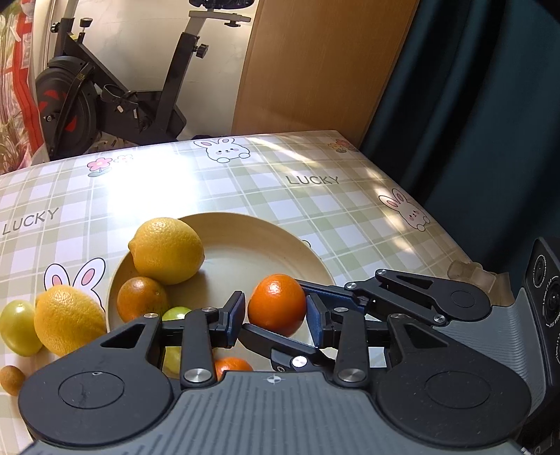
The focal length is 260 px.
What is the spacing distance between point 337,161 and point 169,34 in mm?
1035

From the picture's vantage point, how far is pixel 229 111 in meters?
1.23

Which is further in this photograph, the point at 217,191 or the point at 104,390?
the point at 217,191

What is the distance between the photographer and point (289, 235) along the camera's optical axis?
0.26 meters

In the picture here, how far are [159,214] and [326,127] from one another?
0.45 meters

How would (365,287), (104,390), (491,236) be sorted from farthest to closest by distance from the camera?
(491,236)
(365,287)
(104,390)

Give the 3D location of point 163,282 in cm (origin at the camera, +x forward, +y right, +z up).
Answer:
(19.2, -8.8, -3.7)

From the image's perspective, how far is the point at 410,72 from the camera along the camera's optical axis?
0.42 m

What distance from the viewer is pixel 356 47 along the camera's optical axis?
422 millimetres

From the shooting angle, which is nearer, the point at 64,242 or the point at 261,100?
the point at 64,242

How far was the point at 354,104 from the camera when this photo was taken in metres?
0.52

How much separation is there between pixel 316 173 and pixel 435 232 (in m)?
0.22

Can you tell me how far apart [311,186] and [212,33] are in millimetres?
1064

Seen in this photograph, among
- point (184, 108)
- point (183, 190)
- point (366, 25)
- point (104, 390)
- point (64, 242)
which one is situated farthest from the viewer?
point (184, 108)

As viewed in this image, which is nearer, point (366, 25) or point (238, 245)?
point (238, 245)

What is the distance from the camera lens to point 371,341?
0.311 feet

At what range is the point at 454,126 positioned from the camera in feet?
1.24

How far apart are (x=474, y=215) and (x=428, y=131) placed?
196mm

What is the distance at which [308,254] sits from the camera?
25.2cm

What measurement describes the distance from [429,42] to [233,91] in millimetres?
1007

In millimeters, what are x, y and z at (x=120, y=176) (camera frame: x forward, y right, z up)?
(305, -208, 80)

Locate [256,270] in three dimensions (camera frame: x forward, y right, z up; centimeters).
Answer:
(25.1, -1.7, -3.3)

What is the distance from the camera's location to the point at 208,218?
25.5cm
